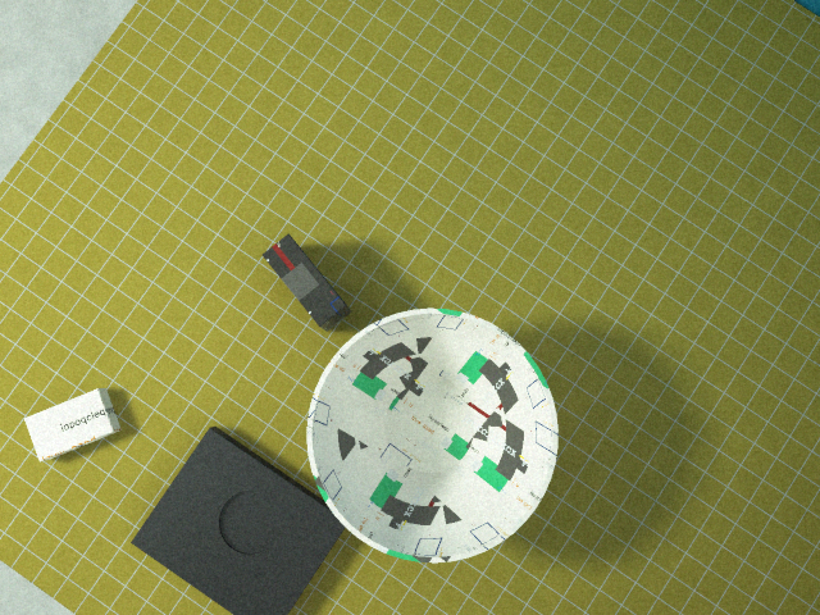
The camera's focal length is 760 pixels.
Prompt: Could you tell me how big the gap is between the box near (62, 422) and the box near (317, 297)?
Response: Approx. 17.9 cm

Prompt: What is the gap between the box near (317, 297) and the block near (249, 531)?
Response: Approx. 12.1 cm

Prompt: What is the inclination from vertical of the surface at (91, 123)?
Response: Approx. 90°

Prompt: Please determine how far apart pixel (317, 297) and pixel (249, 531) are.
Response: Approx. 20.3 cm

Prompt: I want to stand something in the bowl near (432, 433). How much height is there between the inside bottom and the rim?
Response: Approx. 8.6 cm

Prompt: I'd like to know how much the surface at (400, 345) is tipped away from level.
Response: Approx. 58°

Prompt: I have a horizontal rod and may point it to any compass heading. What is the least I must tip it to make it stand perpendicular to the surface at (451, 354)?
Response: Approx. 36°

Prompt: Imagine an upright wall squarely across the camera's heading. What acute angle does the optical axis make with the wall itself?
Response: Approx. 6°

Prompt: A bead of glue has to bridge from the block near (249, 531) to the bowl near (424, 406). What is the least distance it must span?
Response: Approx. 3.9 cm

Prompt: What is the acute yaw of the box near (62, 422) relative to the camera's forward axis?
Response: Approx. 67°

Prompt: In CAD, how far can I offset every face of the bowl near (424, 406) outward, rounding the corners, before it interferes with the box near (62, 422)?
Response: Approx. 18.5 cm

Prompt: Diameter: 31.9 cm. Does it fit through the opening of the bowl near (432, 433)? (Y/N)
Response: N

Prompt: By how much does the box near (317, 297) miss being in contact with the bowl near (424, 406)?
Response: Approx. 3.5 cm

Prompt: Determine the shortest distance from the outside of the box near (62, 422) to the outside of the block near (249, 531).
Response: Approx. 6.5 cm

